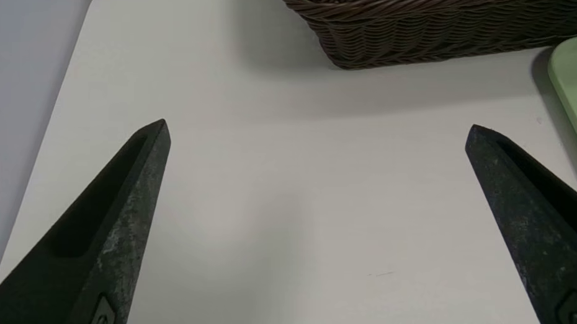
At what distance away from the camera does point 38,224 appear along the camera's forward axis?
30.9 cm

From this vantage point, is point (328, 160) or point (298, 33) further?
point (298, 33)

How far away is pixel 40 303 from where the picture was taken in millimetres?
63

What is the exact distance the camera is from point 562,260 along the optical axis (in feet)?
0.261

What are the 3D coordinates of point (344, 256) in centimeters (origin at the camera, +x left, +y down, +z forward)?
(-3.7, 6.3, 27.0)

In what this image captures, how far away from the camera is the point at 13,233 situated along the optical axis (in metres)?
0.308

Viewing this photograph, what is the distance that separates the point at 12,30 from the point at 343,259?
1.081ft

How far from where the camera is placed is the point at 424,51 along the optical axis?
32.2 centimetres

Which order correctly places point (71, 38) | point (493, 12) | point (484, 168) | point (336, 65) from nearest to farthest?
1. point (484, 168)
2. point (493, 12)
3. point (336, 65)
4. point (71, 38)

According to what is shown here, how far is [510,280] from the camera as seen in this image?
250mm

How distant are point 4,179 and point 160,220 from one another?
0.134m

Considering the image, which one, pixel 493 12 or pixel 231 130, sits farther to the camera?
pixel 231 130

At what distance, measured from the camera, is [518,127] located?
300mm

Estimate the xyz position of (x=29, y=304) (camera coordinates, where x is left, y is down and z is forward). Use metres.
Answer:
(0.041, 0.022, 0.063)

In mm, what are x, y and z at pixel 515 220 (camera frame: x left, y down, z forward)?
(-54, 14, 97)

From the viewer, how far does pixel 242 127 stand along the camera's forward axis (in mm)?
330

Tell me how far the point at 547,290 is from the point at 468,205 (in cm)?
20.2

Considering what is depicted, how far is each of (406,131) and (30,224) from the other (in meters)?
0.302

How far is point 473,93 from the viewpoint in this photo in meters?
0.318

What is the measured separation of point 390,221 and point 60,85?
335 millimetres

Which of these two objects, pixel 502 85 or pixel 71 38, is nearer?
pixel 502 85

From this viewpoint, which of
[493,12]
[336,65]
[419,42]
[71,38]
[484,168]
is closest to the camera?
[484,168]
